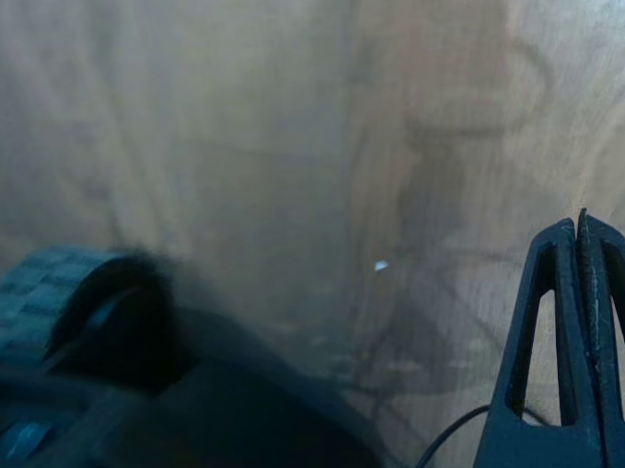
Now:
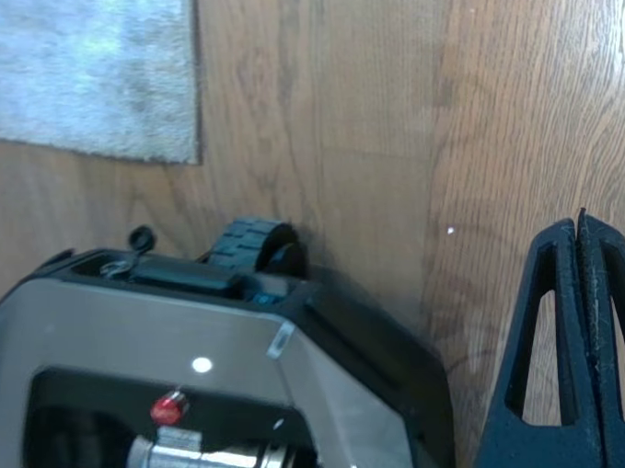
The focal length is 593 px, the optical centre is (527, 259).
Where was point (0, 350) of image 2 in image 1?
out of view
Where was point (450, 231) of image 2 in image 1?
[380, 266]
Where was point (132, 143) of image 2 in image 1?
out of view
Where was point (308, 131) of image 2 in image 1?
[150, 113]
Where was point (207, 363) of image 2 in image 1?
out of view
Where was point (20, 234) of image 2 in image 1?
out of view
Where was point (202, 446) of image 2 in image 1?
out of view
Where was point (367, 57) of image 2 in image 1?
out of view
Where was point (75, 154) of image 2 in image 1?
out of view
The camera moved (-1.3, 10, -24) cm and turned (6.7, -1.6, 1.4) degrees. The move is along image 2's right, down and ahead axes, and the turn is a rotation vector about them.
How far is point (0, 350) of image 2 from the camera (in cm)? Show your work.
Match in image 1: out of view, so can't triangulate
Depth ≈ 53.7 cm
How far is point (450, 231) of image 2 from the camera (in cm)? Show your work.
Match in image 1: (380, 266)
Lens distortion: small
With the camera's turn undone = (380, 266) rotated by (-6.7, 1.6, -1.4) degrees = (397, 339)
Parallax in y = 339 - 231 = 108 px
Pixels from centre = 339 - 259 = 80 px
Depth = (focal length * move down - pixels from centre * move ahead) / parallax = (593 * 10 - 80 * (-24)) / 108 = (5930 - (-1920)) / 108 = 7850 / 108 = 72.7 cm
